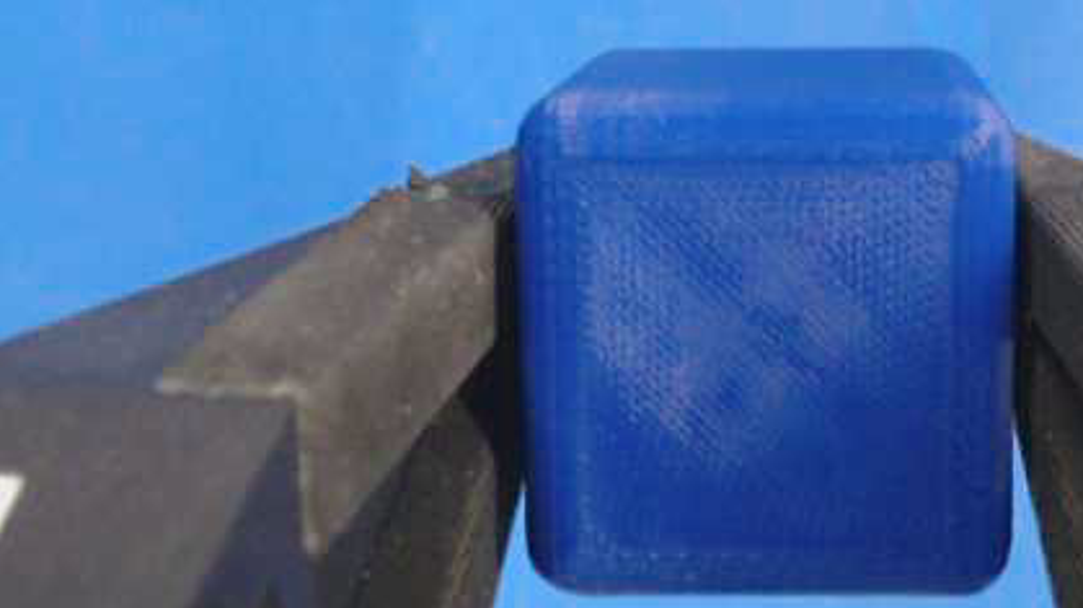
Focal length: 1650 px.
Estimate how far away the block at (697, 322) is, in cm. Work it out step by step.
Physical span ~ 3.7 cm
Opposite edges: (520, 322), (1009, 322)
Span in the image = 1009 - 520 = 489 px
Distance from the camera = focal length * physical span / span in the image = 1650 * 3.7 / 489 = 12.5 cm
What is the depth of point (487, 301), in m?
0.126
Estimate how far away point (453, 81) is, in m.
0.265
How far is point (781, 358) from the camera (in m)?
0.123
